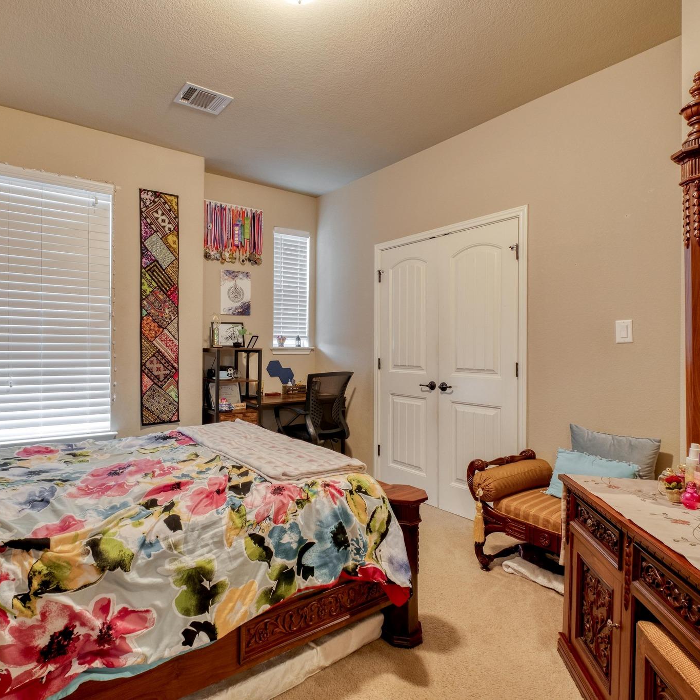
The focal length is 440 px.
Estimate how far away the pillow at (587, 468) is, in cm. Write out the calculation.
Opposite edges: (555, 460), (638, 476)
Real span ≈ 43.7 cm
Span in the image = √((638 − 555)² + (476 − 460)²) = 85 px
Depth = focal length × real span / span in the image = 440 × 43.7 / 85 = 226.2 cm
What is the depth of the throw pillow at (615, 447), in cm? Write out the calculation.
Opposite edges: (571, 444), (657, 459)
Real span ≈ 45.3 cm
Span in the image = √((657 − 571)² + (459 − 444)²) = 87 px
Depth = focal length × real span / span in the image = 440 × 45.3 / 87 = 229.1 cm
